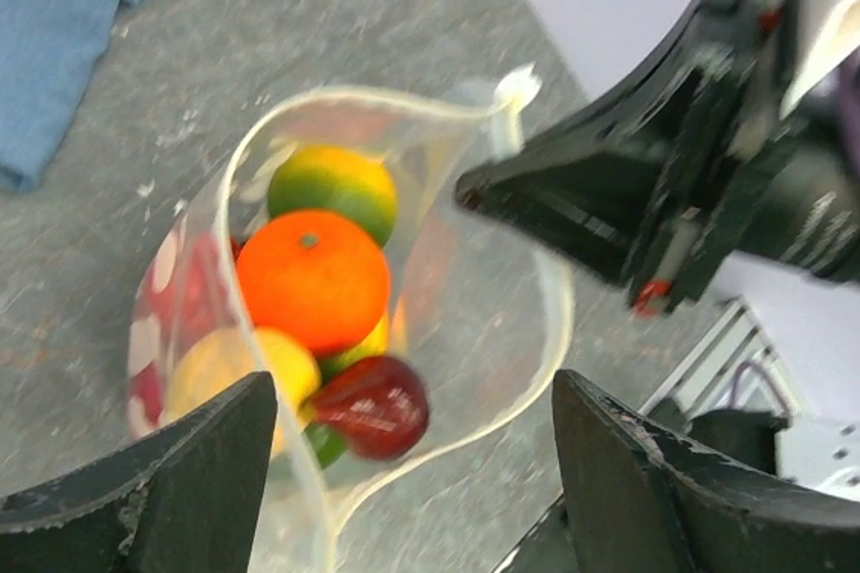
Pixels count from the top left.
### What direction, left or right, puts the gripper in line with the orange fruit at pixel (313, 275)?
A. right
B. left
B

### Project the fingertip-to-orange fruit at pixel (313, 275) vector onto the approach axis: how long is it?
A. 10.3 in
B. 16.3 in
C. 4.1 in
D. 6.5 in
C

